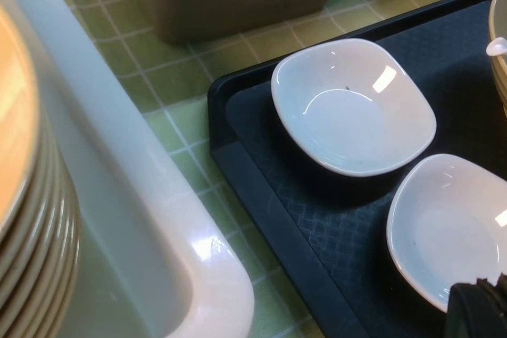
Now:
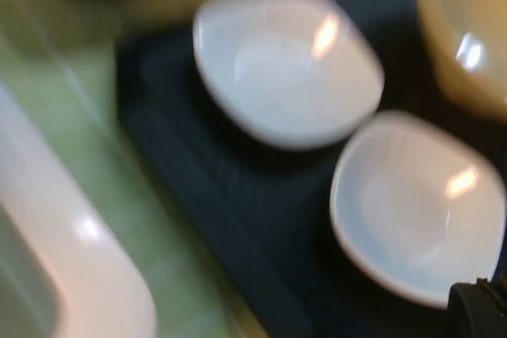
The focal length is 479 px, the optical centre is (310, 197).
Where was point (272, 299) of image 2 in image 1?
[336, 315]
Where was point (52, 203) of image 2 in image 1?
[182, 213]
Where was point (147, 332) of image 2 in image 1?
[251, 313]
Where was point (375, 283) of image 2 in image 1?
[429, 308]
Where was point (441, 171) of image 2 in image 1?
[491, 206]
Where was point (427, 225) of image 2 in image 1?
[478, 255]
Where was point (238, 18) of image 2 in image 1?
[307, 72]
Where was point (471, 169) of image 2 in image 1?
out of view
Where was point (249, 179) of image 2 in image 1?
[315, 210]
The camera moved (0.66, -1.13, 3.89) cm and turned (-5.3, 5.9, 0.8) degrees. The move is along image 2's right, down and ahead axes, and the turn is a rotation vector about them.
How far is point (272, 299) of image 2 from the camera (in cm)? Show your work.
Same point in image 1: (336, 315)
Lens distortion: small
Corrected for the turn = (336, 315) rotated by (5.3, -5.9, -0.8) degrees = (288, 269)
Parallax in y = 269 − 299 = -30 px
Pixels from centre = 269 − 197 = 72 px
Depth = (focal length × move down − pixels from centre × move ahead) / parallax = (479 × (-1.13) − 72 × 3.89) / (-30) = (-541.27 − 280.08) / (-30) = -821.35 / (-30) = 27.4 cm
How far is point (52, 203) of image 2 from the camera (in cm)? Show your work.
Same point in image 1: (182, 213)
Lens distortion: small
Corrected for the turn = (182, 213) rotated by (5.3, -5.9, -0.8) degrees = (127, 171)
Parallax in x = 127 − 52 = 75 px
Pixels from centre = 127 − 310 = -183 px
Depth = (focal length × move right − pixels from centre × move ahead) / parallax = (479 × 0.66 − (-183) × 3.89) / 75 = (316.14 − (-711.87)) / 75 = 1028.01 / 75 = 13.7 cm
